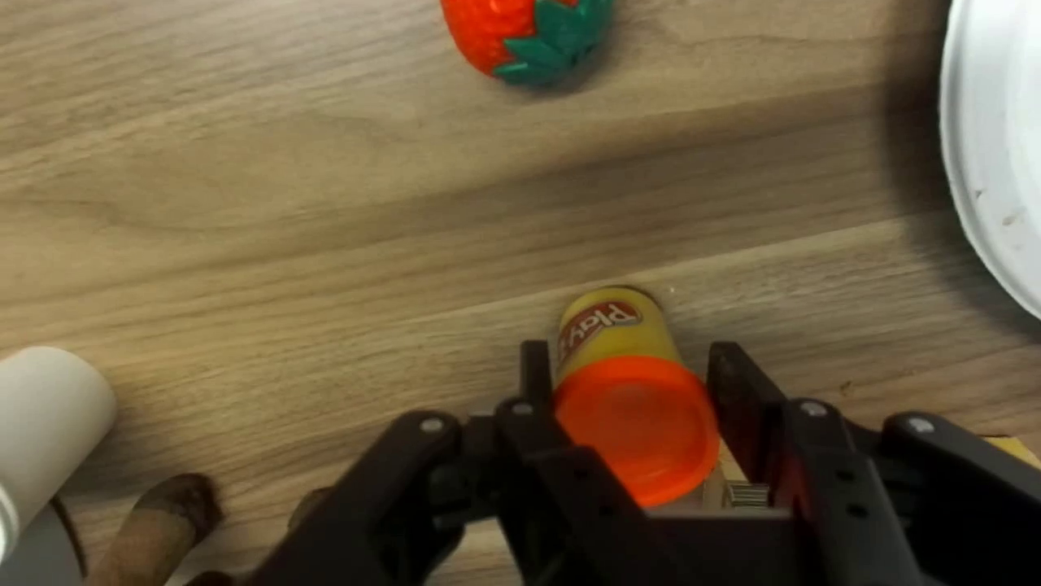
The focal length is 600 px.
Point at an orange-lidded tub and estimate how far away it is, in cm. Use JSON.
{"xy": [630, 398], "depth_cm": 15.4}
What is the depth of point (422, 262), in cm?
20.8
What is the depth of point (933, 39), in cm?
16.8
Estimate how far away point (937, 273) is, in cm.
19.7
